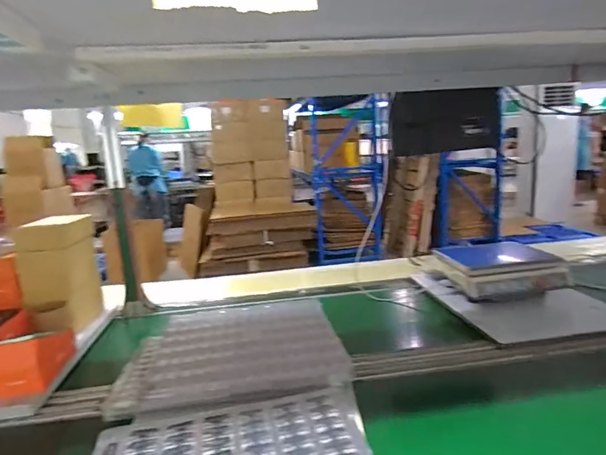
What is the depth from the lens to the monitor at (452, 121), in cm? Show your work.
Edges: (390, 125), (500, 119)
Real size across the view ≈ 37.3 cm
Size in the image = √((500 - 390)² + (125 - 119)²) = 110 px
Focal length ≈ 420 px
Distance = focal length · real size / size in the image = 420 · 37.3 / 110 = 142.4 cm
